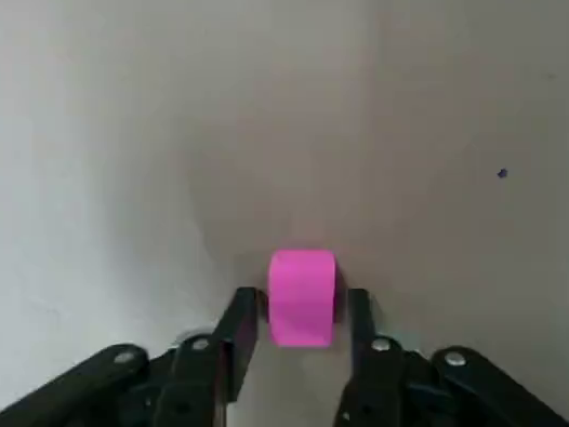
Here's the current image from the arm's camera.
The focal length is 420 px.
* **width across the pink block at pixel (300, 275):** 2.3 cm.
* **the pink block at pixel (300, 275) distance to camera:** 14.6 cm.
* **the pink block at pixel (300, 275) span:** 3.4 cm.
